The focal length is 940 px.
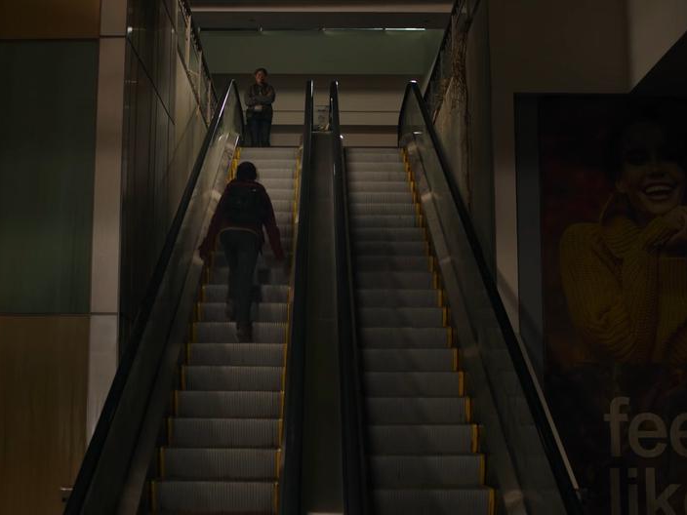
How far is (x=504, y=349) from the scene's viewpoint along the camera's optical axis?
5.89 meters

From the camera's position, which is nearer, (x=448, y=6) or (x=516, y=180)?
(x=516, y=180)

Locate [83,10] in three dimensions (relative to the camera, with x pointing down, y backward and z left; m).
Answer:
(-1.92, -7.24, 2.02)

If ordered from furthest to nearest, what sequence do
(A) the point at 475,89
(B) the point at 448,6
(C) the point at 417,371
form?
(B) the point at 448,6
(A) the point at 475,89
(C) the point at 417,371

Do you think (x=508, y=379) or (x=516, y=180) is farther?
(x=516, y=180)

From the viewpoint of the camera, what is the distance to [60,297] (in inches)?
270

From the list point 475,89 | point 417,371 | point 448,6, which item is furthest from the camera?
point 448,6

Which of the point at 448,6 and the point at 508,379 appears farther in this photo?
the point at 448,6

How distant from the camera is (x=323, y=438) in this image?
495 centimetres

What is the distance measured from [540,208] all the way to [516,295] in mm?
809

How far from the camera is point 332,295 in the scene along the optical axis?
6.57 m

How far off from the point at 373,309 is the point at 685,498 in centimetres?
295

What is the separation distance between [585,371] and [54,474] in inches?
168

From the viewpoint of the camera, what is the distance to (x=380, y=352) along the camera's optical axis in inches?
284

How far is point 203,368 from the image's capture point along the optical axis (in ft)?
22.5

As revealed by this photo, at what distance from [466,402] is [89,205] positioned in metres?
3.14

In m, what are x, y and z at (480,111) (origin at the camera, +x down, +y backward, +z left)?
(-1.37, -8.83, -1.29)

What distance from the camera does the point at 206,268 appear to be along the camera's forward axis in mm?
7701

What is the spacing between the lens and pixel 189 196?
7445 mm

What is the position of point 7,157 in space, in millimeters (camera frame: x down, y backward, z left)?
(-761, -7073, 2556)

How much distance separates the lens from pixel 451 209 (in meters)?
8.08

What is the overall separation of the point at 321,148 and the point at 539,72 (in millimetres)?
3309

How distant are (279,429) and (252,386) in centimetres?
66
